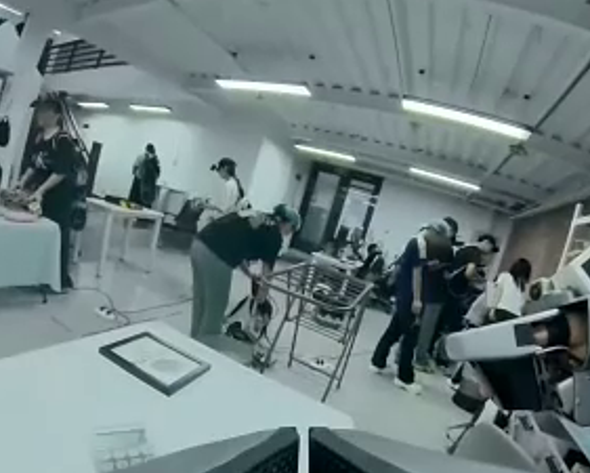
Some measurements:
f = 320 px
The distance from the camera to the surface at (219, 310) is 2.15 meters.
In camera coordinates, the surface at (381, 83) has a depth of 3.45 meters.
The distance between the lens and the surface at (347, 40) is 2.81 meters.
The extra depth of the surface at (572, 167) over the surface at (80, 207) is 0.63 meters.
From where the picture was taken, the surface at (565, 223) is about 3.53 meters away.
